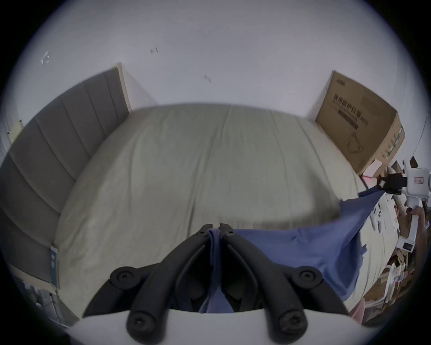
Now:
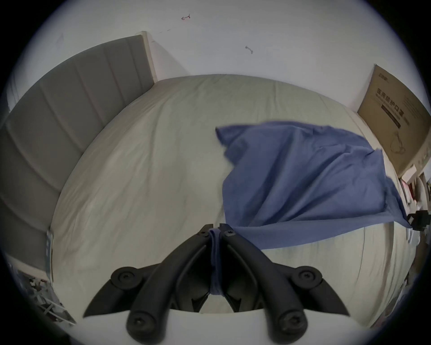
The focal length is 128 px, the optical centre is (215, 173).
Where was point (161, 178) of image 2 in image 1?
[137, 199]
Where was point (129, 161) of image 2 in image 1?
[116, 189]
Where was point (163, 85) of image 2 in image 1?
[136, 116]
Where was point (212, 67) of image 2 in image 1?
[177, 97]
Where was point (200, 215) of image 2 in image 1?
[160, 219]
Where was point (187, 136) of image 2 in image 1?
[152, 170]
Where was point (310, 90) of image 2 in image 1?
[264, 109]
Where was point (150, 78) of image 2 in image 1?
[125, 108]
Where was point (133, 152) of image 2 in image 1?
[117, 182]
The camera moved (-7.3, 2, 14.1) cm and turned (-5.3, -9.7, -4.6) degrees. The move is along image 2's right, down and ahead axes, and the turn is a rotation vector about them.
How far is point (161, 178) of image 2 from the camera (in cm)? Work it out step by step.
In image 1: (137, 199)
Lens distortion: too large to triangulate
Estimated depth ≈ 20.8 cm
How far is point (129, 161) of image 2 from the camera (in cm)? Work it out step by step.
In image 1: (116, 189)
Lens distortion: too large to triangulate
Estimated depth ≈ 23.5 cm
